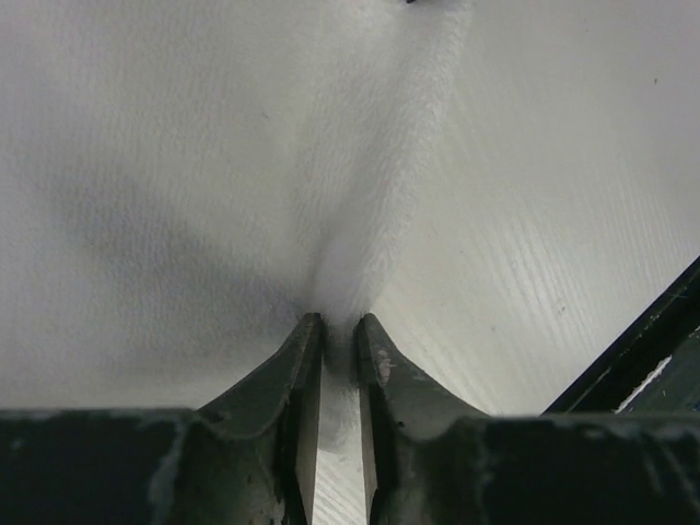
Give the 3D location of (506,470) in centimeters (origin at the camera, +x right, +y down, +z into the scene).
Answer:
(1.0, 1.4, 3.1)

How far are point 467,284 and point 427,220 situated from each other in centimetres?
3.5

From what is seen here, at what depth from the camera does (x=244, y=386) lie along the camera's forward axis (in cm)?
8.8

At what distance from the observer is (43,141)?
0.369ft

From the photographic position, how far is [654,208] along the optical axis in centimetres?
22.3

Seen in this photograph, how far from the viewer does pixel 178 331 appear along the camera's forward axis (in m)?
0.140

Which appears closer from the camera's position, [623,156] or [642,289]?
[623,156]

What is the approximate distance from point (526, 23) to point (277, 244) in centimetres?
11.6

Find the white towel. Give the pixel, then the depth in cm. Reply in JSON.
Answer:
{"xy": [366, 197], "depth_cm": 15.5}

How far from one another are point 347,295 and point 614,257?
0.140 meters

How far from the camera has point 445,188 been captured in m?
0.169

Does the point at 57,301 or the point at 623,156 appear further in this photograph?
the point at 623,156

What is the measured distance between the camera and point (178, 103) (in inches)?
4.85

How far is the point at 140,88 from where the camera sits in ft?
0.389

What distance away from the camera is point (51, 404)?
0.130 meters

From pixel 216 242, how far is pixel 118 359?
44 mm

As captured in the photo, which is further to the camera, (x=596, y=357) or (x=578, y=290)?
(x=596, y=357)

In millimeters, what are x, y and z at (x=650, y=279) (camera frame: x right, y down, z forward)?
(152, 9, 238)
